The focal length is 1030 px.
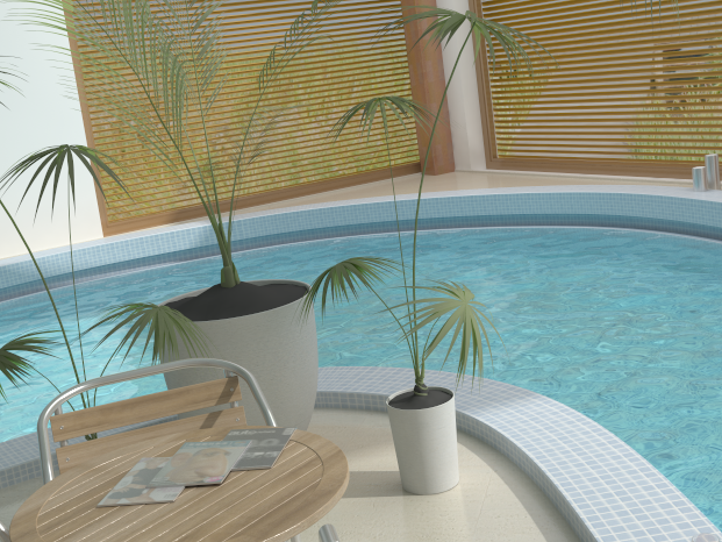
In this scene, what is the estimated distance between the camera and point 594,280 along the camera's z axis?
742 centimetres

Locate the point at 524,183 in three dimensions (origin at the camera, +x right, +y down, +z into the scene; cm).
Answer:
(172, -92, 1081)

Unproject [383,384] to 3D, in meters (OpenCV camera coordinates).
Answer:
(0.10, 0.51, 4.70)

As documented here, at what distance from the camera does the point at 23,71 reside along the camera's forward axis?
10.1 metres

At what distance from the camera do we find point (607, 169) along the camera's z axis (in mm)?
10579

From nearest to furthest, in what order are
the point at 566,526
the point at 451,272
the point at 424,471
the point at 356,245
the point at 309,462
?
the point at 309,462, the point at 566,526, the point at 424,471, the point at 451,272, the point at 356,245

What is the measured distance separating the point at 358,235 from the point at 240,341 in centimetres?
659

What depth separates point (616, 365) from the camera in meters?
5.56

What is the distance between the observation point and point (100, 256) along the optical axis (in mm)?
9953

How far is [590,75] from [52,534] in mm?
9694

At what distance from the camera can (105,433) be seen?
4541mm

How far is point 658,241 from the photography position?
8.42m

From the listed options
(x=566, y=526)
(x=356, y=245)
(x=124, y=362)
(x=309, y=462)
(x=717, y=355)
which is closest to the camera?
(x=309, y=462)

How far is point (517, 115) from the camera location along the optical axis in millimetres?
12022

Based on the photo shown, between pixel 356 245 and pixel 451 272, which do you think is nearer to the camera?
pixel 451 272

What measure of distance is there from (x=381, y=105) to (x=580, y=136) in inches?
546

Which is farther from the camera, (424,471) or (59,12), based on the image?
(59,12)

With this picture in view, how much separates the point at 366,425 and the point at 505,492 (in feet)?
3.15

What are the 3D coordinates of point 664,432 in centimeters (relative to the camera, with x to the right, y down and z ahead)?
(135, 71, 461)

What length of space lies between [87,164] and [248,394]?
126 cm

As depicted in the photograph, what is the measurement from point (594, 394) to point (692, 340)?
3.20ft

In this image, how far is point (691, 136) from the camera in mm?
16087

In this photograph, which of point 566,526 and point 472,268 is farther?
point 472,268
